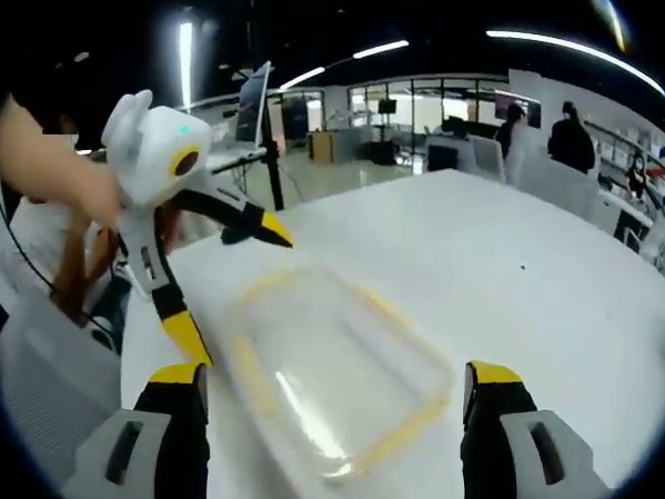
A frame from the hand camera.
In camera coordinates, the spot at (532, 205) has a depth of 22.2 in.
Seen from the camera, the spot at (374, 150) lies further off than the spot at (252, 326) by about 173.1 in.
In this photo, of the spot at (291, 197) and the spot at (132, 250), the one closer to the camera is the spot at (132, 250).
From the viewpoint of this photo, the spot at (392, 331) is 9.5 in away.
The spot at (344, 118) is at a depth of 186.9 in.
